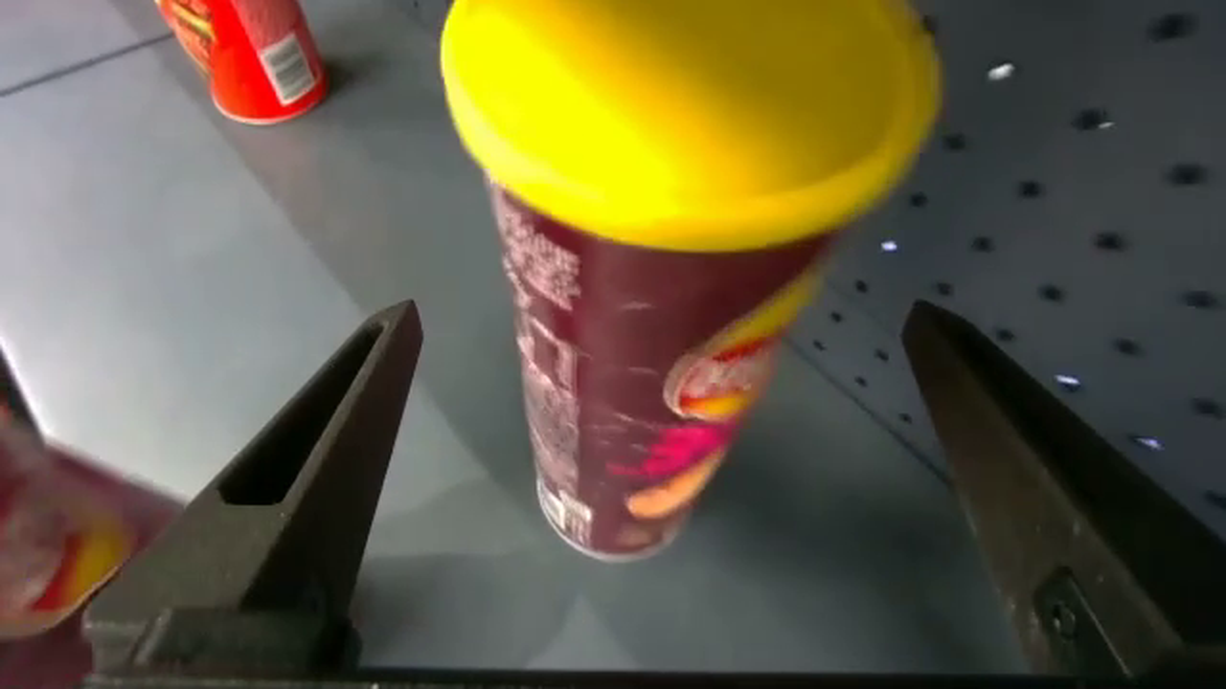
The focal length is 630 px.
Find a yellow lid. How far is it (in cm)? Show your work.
Location: (700, 125)
Endpoints: (456, 125), (930, 125)
Apparent size = 930 - 456 = 474 px
True size ≈ 6.2 cm
Distance = focal length * true size / apparent size = 630 * 6.2 / 474 = 8.2 cm
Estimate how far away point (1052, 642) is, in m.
0.080
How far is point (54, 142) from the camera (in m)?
0.352
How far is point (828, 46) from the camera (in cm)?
8.7
